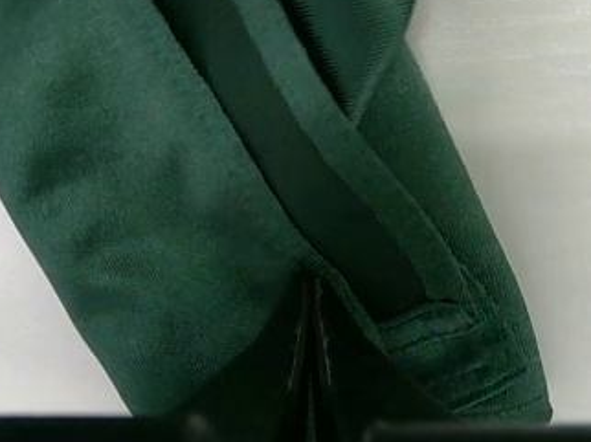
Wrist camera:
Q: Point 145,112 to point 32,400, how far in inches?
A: around 3.6 inches
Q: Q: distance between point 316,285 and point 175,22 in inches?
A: around 2.2 inches
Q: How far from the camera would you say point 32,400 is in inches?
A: around 7.4 inches
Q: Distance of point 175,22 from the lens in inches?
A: around 5.3 inches
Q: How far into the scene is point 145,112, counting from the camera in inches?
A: around 5.6 inches
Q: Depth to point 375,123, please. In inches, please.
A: around 5.1 inches
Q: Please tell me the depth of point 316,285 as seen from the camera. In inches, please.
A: around 5.5 inches
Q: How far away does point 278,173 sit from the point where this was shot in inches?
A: around 5.4 inches
